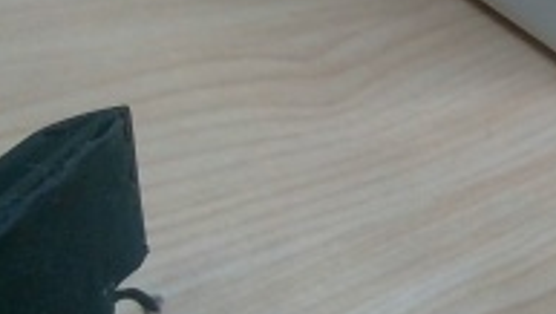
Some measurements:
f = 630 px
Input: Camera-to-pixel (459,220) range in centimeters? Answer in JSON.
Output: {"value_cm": 16.7}
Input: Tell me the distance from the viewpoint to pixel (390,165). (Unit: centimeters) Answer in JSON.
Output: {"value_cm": 18.2}
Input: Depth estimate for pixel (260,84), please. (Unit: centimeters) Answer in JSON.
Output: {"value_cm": 20.8}
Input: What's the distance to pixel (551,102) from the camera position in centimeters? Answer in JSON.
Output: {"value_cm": 20.4}
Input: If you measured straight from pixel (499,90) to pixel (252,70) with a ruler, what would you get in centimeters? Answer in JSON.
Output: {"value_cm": 8.5}
